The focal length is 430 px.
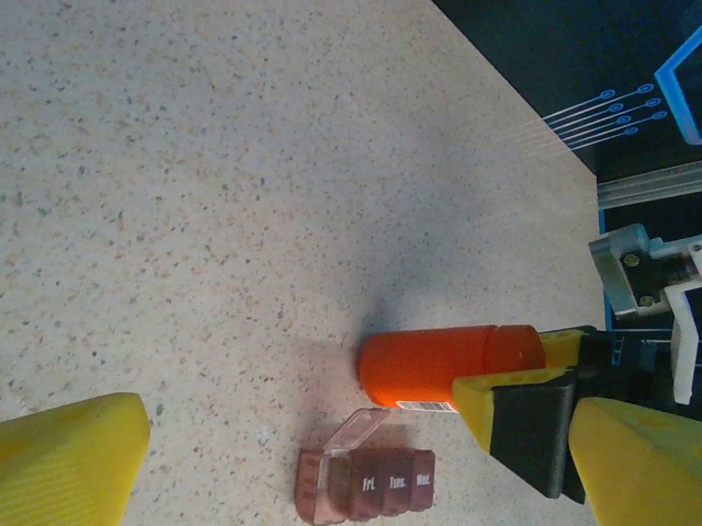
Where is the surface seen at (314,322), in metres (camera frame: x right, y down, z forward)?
(-0.024, 0.040, 0.283)

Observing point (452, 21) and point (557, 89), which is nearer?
point (452, 21)

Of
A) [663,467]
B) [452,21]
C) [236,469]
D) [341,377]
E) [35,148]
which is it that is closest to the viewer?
[663,467]

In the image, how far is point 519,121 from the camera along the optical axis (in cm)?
55.9

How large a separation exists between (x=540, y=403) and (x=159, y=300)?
191mm

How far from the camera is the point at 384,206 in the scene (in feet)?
1.137

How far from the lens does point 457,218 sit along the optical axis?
0.423m

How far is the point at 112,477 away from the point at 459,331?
214 mm

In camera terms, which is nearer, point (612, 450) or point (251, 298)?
point (612, 450)

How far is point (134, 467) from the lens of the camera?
0.089 m

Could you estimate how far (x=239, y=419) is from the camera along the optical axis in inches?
9.33

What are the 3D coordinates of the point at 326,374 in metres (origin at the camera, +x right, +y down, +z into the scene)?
(-0.016, 0.074, 0.284)

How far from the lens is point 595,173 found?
0.764 m

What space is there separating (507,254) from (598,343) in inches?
9.82

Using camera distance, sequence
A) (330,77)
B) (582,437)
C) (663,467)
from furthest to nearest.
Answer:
(330,77)
(582,437)
(663,467)

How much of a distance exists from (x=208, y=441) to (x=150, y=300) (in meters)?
0.080

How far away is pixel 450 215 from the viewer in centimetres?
41.4

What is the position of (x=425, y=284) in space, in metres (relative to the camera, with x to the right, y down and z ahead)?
(0.064, 0.019, 0.372)

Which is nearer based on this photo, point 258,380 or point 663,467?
point 663,467

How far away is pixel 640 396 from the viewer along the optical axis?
19.2cm

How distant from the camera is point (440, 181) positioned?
0.409 metres

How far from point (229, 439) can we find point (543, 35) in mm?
512

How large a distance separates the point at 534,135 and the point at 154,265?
1.789 feet
